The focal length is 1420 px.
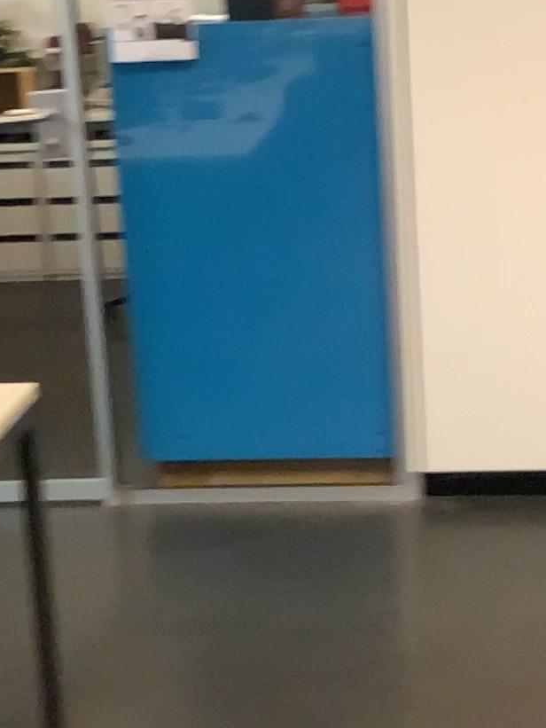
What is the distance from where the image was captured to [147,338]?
12.2ft

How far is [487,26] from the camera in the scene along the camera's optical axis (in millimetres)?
3338

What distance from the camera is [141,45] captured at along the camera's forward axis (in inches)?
138

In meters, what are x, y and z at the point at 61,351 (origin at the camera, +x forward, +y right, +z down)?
(4.88, -0.72, -0.05)

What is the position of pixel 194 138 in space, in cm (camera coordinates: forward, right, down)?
(355, -20, -57)

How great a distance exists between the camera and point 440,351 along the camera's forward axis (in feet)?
11.8

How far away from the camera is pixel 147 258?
3.66 m

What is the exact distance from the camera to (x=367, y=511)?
12.1 ft

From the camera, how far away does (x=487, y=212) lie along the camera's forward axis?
3478 mm

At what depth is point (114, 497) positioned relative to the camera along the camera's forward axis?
384cm

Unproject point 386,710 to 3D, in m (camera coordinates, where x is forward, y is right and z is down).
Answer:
(2.75, 0.22, 0.65)

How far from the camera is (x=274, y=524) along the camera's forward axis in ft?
12.0
